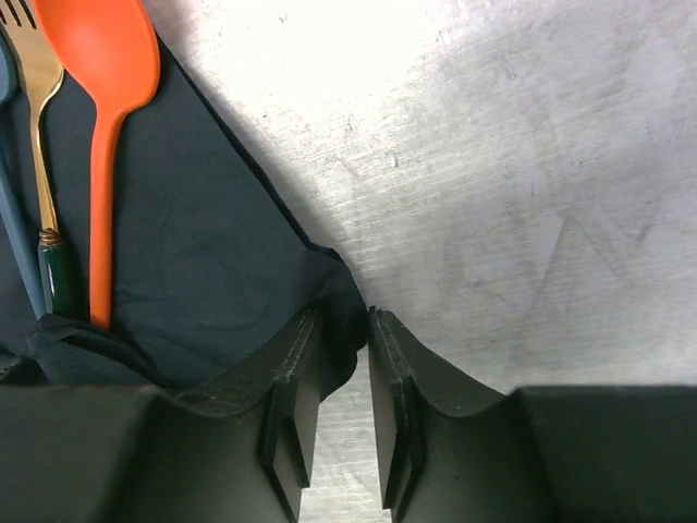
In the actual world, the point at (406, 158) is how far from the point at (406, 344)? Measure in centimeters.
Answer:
~5.5 cm
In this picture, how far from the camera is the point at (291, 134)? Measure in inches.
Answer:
~5.2 in
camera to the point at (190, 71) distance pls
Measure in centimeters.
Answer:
~13.3 cm
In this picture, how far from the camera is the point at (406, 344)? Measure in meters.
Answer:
~0.104 m
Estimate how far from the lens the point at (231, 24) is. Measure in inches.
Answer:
~4.9 in
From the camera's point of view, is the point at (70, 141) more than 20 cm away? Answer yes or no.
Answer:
No
